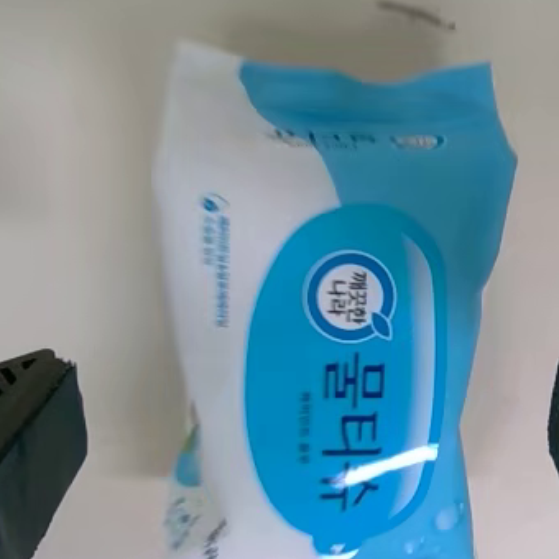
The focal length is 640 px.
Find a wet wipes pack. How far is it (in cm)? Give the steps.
Pixel: (334, 204)
Edge pixels: (174, 325), (474, 347)
Size in the image = √((474 − 174)² + (347 − 325)²) = 301 px
Actual size ≈ 6.8 cm
Distance from the camera = focal length × actual size ÷ size in the image = 640 × 6.8 ÷ 301 = 14.5 cm
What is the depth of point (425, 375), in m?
0.144
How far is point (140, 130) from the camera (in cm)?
17.2
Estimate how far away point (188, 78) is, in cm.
14.8
